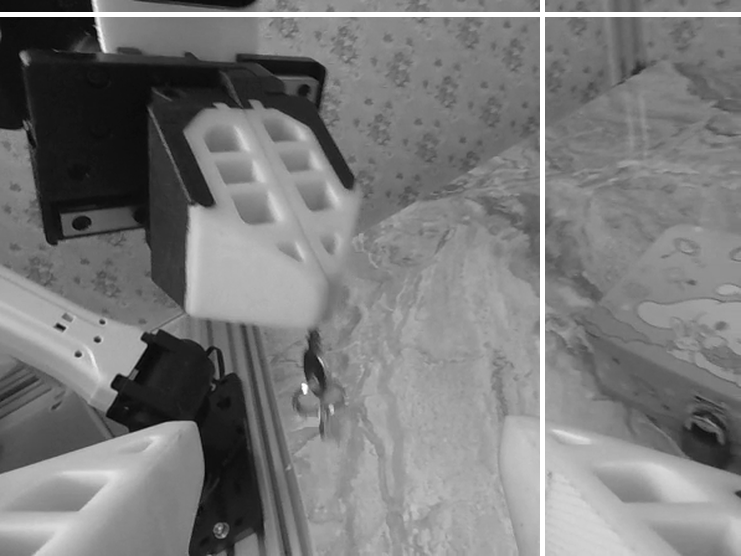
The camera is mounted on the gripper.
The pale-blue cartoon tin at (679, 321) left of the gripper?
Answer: No.
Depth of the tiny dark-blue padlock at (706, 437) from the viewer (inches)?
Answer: Around 12.0 inches.
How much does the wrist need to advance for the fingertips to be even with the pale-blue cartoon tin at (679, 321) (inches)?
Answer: Around 7.9 inches.
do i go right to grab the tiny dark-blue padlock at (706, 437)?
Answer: Yes.
